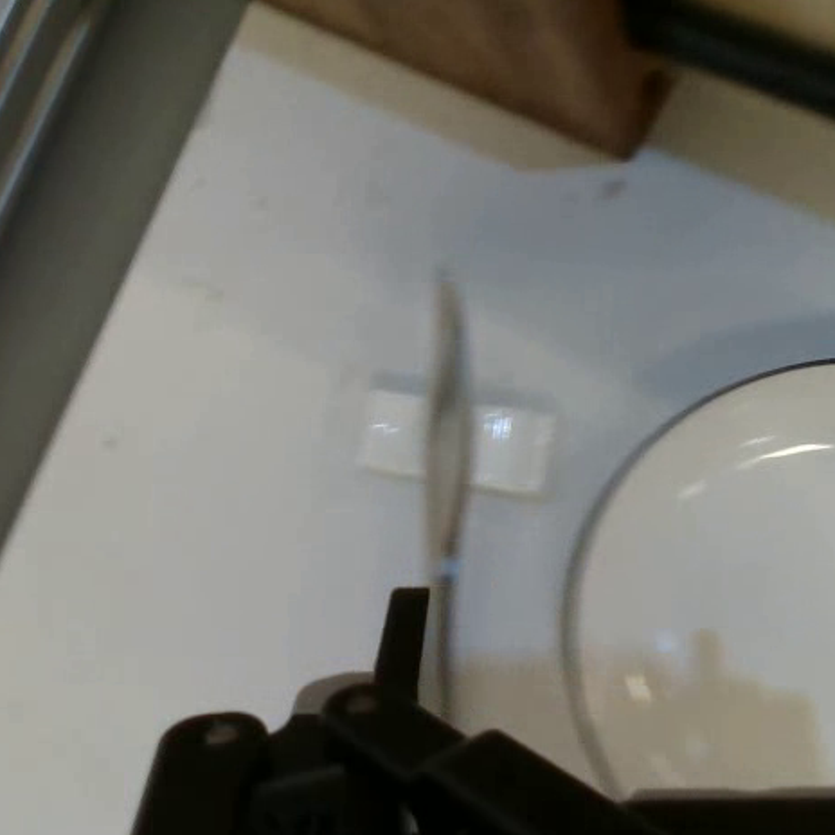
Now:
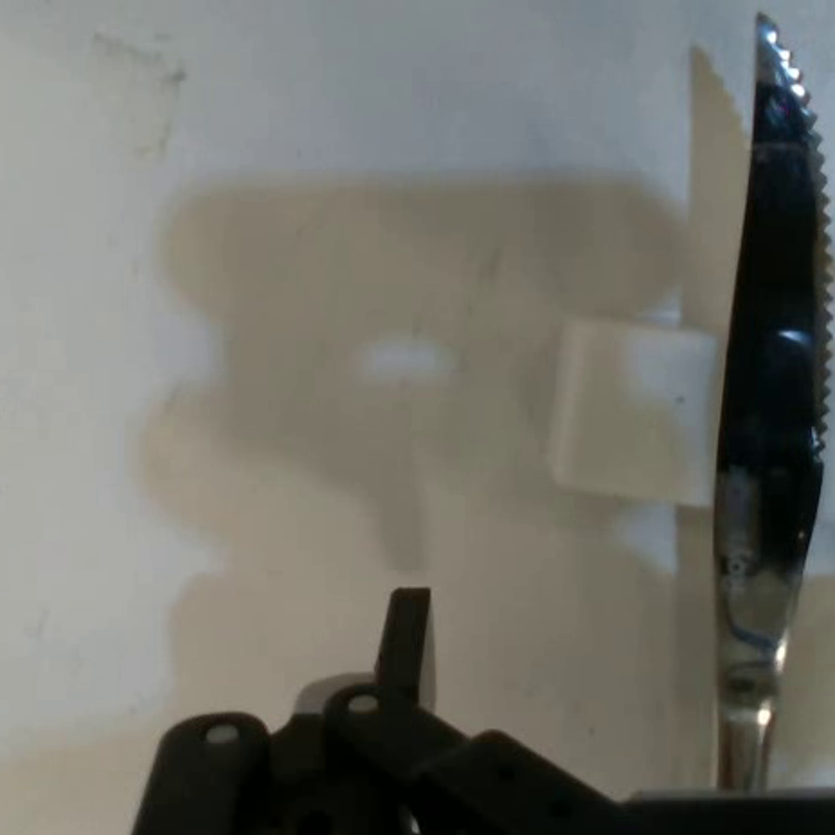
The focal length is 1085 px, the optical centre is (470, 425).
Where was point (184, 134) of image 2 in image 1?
[219, 318]
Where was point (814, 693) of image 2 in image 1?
[486, 591]
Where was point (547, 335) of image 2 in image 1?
[370, 408]
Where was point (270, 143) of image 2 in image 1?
[256, 322]
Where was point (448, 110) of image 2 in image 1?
[334, 308]
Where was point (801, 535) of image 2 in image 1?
[464, 490]
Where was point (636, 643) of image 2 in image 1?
[401, 564]
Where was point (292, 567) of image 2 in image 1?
[239, 525]
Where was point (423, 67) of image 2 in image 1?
[325, 290]
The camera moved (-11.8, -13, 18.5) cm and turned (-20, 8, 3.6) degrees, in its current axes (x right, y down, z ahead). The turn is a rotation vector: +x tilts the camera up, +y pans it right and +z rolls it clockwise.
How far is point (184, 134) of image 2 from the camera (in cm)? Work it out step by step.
Same point in image 1: (219, 318)
Lens distortion: small
With the camera's turn undone = (219, 318) rotated by (20, -8, -3.6) degrees = (-5, -87)
Parallax in y = -87 - 134 = -221 px
Pixels from centre = -87 - 425 = -512 px
Depth = (focal length × move down - pixels from centre × move ahead) / parallax = (1085 × (-13) - (-512) × 18.5) / (-221) = (-14105 - (-9472)) / (-221) = -4633 / (-221) = 21.0 cm
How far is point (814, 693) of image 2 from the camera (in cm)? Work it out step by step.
Same point in image 1: (486, 591)
Lens distortion: small
With the camera's turn undone = (486, 591) rotated by (20, -8, -3.6) degrees = (330, 211)
Parallax in x = 330 - 814 = -484 px
Pixels from centre = 330 - 470 = -140 px
Depth = (focal length × move right - pixels from centre × move ahead) / parallax = (1085 × (-11.8) - (-140) × 18.5) / (-484) = (-12803 - (-2590)) / (-484) = -10213 / (-484) = 21.1 cm
